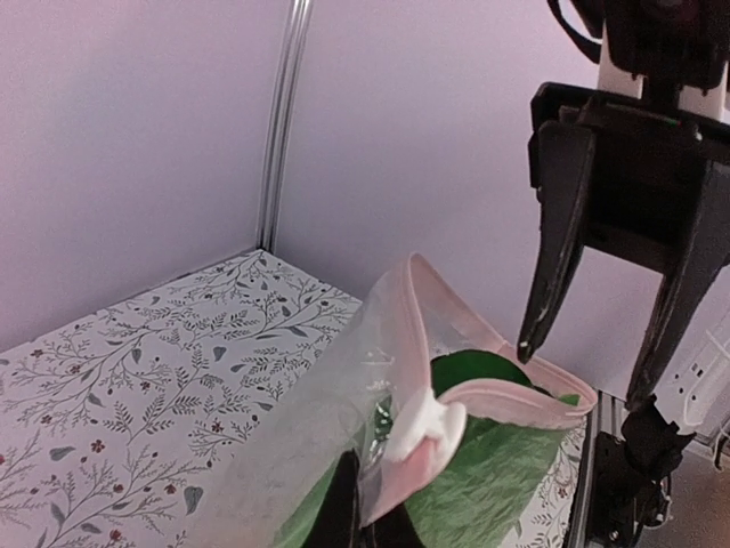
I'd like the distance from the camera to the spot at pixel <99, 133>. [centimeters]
I'd say 43.4 cm.

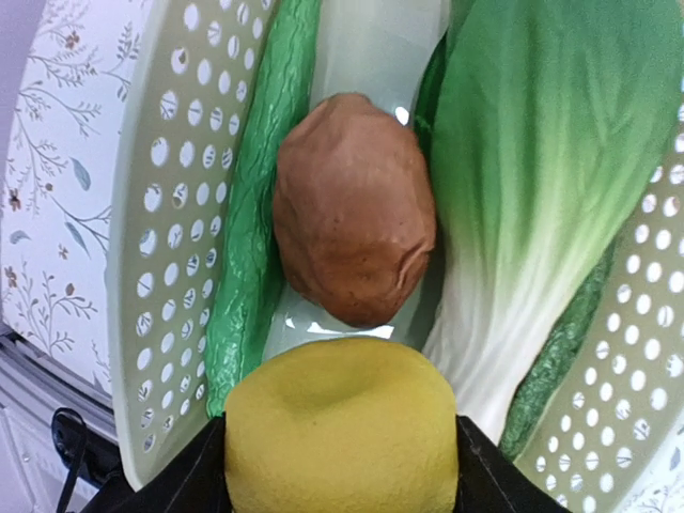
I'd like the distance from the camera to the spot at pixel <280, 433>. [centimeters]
I'd say 7.5 cm.

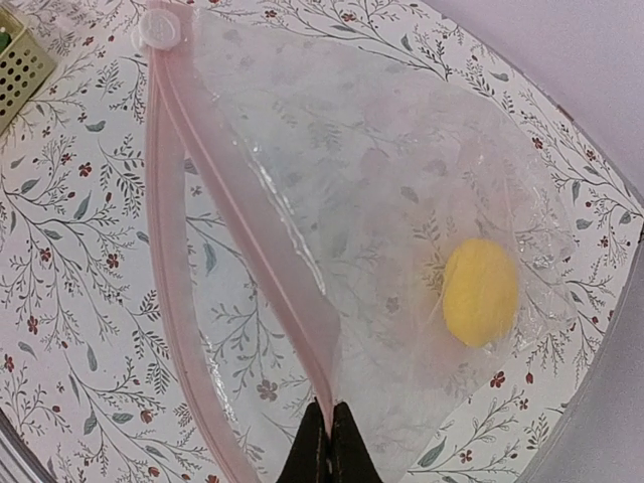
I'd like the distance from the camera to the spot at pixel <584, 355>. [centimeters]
I'd say 28.0 cm.

